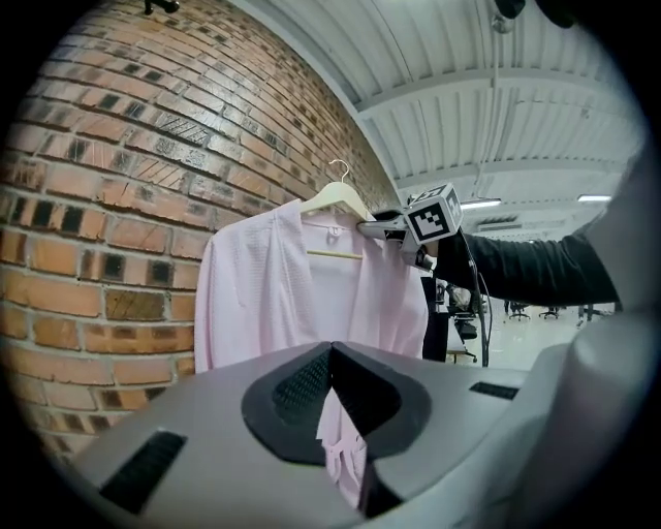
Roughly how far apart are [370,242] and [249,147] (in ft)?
1.38

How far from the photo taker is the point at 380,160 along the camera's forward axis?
1591 mm

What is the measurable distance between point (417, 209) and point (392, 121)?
6.668 feet

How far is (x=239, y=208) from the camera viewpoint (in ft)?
1.10

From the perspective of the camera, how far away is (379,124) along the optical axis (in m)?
1.43

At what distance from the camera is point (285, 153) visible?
0.46 meters

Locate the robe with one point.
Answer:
(258, 299)

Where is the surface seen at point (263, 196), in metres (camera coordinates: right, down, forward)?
(-0.185, -0.181, 0.394)

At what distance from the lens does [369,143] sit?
1299 mm

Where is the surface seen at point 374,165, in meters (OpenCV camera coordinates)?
(0.418, -0.932, 1.342)

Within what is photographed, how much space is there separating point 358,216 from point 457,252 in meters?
0.20

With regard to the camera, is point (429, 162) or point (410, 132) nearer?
point (410, 132)

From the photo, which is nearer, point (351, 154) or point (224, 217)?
point (224, 217)

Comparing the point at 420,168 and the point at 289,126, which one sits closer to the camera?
the point at 289,126

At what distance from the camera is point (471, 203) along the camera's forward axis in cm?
223.9

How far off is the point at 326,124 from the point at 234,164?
2.189ft

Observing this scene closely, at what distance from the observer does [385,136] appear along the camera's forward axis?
63.48 inches

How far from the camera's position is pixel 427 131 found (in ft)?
4.76
